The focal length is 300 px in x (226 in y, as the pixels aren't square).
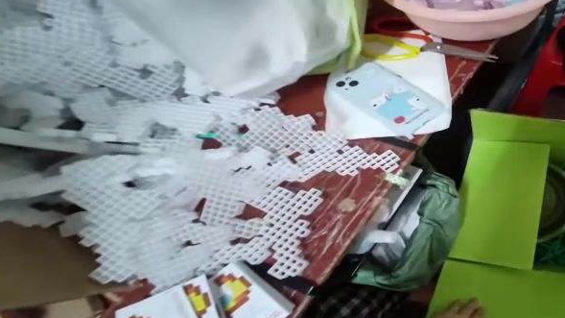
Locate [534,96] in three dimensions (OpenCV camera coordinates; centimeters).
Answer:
(51.6, -19.9, 55.9)

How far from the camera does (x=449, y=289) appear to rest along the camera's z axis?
507 mm

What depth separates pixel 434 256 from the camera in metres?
0.54

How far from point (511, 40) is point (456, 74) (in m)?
0.79

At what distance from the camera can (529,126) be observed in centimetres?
44.0

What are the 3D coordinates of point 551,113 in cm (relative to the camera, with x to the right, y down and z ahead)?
(87.4, -22.8, 85.1)

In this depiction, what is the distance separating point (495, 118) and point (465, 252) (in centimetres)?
35.6

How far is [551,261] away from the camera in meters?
0.60

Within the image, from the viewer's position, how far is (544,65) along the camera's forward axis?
19.05 inches

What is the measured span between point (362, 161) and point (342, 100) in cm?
11.7

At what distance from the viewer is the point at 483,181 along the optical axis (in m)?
0.55

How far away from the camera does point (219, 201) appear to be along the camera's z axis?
427 mm

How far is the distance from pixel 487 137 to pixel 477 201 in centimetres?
18.0

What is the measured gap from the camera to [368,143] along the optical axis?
15.57 inches

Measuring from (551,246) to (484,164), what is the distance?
398 mm

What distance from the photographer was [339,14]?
34.1 cm

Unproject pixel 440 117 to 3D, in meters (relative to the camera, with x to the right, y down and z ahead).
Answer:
(0.164, -0.068, 0.351)

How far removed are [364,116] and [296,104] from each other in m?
0.10
